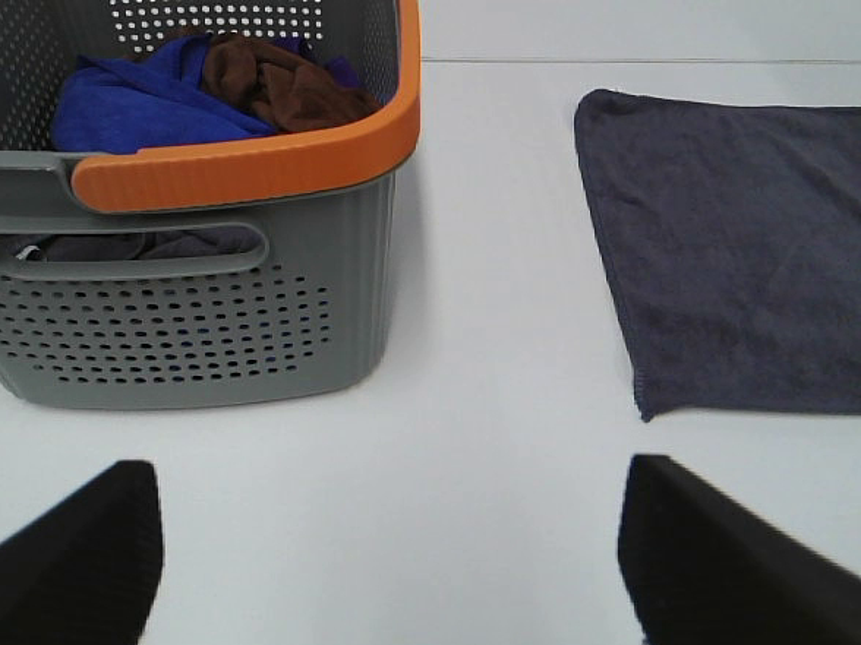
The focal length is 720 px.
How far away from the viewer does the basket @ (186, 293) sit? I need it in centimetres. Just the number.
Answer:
34.4
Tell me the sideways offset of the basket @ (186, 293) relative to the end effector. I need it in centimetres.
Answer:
left: 9.3
